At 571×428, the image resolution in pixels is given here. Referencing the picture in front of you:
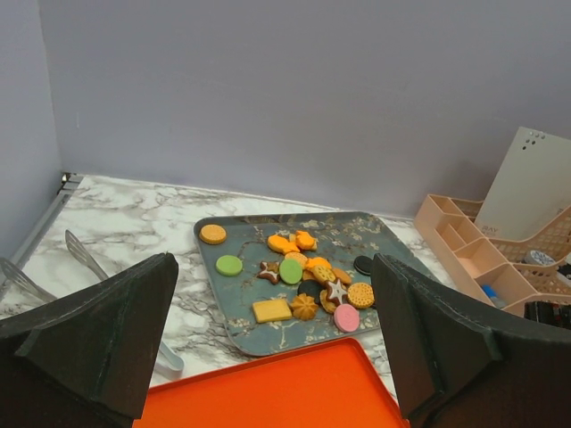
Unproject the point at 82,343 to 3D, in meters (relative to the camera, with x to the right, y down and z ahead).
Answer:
(-0.049, 0.030, 0.082)

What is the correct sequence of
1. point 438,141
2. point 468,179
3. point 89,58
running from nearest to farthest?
point 89,58 → point 438,141 → point 468,179

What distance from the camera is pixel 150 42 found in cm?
61.2

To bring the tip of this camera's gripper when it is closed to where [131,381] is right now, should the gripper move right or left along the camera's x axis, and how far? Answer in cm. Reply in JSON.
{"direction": "left", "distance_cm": 4.2}

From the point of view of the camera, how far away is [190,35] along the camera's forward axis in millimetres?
614

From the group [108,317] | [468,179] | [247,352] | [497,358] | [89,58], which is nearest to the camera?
[497,358]

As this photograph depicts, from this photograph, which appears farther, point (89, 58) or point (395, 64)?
point (395, 64)

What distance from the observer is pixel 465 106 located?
2.499 feet

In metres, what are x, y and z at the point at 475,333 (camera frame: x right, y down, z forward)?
(0.037, 0.023, 0.068)

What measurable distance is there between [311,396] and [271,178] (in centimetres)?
48.4

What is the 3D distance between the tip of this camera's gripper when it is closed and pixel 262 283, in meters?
0.45

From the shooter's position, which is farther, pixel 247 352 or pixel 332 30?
pixel 332 30

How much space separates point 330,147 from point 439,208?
293mm

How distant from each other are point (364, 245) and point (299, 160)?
0.24 m

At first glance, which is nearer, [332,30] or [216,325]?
[216,325]

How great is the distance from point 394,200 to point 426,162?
119 millimetres

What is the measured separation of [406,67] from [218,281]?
550mm

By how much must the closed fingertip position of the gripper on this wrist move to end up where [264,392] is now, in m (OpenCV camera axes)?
(-0.023, 0.201, 0.289)

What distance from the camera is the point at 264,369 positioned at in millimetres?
464

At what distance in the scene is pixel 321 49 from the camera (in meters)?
0.66

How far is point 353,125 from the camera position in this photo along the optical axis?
0.75 metres

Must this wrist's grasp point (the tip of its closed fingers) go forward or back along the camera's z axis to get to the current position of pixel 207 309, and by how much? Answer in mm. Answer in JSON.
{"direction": "forward", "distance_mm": 371}

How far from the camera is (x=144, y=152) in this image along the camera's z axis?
72.8 centimetres

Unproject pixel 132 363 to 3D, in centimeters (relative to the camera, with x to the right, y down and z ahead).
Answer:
(-4.8, 4.5, 10.7)

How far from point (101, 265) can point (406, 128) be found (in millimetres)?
659

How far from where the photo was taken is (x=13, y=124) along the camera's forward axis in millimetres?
519

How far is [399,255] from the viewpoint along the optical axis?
2.497 ft
